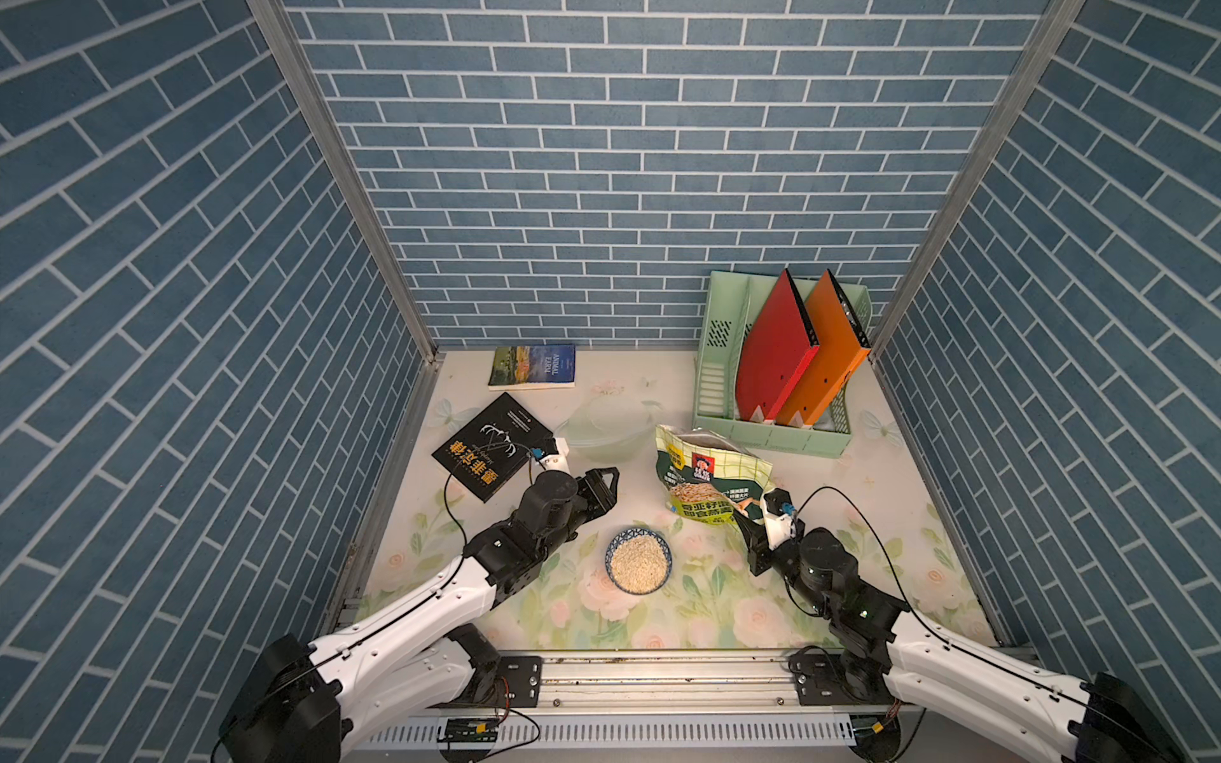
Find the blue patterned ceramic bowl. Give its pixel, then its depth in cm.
(638, 561), 81.0 cm
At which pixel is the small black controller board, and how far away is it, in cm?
(459, 729), 73.0 cm
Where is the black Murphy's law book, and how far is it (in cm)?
(485, 453), 98.7 cm
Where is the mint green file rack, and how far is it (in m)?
(732, 298), 1.041 m
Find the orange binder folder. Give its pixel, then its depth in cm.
(837, 330), 87.8 cm
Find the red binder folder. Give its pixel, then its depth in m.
(784, 333), 0.829 m
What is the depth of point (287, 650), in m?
0.426
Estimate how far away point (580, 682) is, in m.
0.763
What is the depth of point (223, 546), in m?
0.639
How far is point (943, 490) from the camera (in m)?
1.018
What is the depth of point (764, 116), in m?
0.831
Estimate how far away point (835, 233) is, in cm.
100.9
